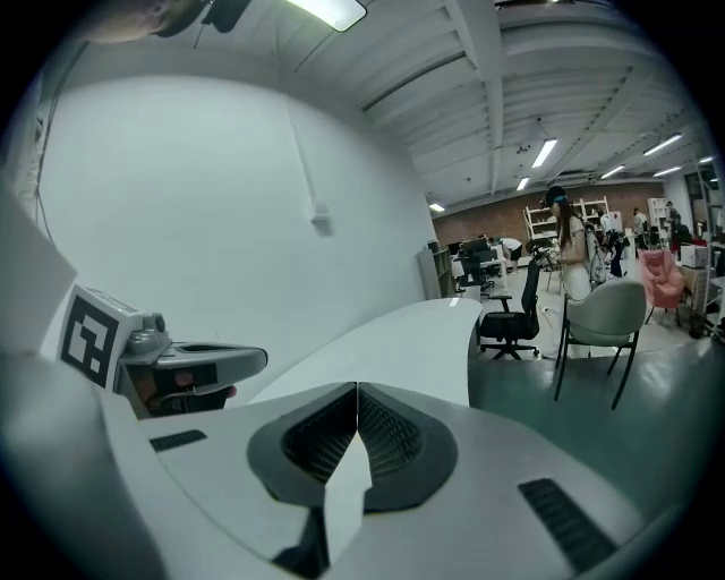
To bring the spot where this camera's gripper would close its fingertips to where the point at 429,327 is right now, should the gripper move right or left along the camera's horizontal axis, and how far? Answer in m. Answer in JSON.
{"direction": "right", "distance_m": 0.273}

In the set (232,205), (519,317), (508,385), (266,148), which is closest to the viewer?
(232,205)

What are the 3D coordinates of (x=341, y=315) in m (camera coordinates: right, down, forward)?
(-0.085, 0.087, 0.794)

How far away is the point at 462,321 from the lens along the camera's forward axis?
1.922 feet

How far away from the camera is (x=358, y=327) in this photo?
0.821 metres

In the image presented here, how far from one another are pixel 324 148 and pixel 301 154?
0.653 feet

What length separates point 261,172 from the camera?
1.754 ft

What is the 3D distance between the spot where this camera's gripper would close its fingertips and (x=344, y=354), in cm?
51.7

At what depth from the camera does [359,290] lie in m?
0.901

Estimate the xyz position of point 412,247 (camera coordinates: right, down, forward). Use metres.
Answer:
(0.481, -0.446, 1.482)

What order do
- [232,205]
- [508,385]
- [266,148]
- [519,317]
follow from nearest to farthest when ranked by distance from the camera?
[232,205] → [266,148] → [508,385] → [519,317]

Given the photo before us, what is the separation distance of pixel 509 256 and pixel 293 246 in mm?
5573

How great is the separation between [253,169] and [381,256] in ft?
2.719

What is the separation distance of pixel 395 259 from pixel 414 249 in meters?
0.390

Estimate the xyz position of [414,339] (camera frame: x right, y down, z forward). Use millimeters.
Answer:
(188, 147, 570)

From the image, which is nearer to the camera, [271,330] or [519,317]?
[271,330]

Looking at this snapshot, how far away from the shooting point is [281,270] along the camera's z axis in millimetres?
596

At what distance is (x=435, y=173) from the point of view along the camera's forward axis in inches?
112.03

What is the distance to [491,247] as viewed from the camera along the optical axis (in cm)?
309.2

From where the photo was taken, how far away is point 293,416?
0.068m

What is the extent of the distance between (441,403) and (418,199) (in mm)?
2199

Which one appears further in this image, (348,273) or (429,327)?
(348,273)

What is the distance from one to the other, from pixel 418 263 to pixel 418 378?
1.323 metres

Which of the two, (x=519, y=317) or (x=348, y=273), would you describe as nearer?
(x=348, y=273)

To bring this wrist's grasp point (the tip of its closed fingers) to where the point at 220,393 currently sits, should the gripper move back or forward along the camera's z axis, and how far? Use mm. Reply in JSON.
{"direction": "forward", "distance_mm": 34}

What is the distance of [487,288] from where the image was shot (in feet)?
11.728

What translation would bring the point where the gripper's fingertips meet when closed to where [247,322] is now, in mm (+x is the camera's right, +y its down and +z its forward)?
(-354, 29, 387)
